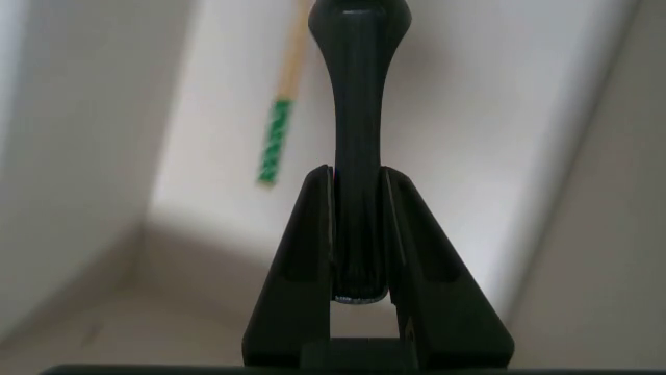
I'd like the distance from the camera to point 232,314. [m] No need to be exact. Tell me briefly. Point 232,314 is at a depth of 0.31 meters.
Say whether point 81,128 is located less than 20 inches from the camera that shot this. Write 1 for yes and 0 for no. 1
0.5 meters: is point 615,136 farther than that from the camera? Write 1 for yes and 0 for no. 0
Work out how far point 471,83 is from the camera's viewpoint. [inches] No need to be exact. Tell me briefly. The range from the camera to point 471,83 is 11 inches.
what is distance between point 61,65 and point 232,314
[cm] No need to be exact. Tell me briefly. Measured point to point, point 61,65 and point 232,314 are 23 centimeters apart.
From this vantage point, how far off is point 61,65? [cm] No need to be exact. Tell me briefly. Looking through the camera, point 61,65 is about 18 centimeters away.
